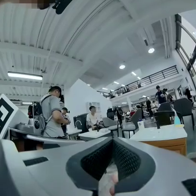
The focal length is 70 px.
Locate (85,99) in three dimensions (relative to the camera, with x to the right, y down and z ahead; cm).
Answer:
(-74.9, 9.5, 430.7)

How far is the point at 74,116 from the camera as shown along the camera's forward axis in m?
3.335

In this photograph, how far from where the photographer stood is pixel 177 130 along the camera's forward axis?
41.8 centimetres

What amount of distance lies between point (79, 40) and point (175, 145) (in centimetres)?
245.0

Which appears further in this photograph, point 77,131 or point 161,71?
point 161,71

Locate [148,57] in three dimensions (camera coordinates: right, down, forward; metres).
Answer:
(4.363, -3.788, 5.195)

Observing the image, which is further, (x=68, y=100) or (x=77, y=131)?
(x=68, y=100)

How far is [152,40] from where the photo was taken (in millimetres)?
3397

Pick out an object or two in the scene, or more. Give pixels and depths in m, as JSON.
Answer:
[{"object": "cabinet", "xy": [170, 145], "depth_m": 0.373}]

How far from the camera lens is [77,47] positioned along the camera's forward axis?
173.4cm

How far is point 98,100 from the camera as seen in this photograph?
17.093 feet

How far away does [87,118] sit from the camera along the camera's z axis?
249.3cm

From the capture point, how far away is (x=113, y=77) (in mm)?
7927

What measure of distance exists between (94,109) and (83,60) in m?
1.660

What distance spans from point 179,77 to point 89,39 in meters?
6.458

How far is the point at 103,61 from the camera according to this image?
20.196 feet

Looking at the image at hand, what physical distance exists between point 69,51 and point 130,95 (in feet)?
20.216

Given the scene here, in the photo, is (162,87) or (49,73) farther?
(162,87)
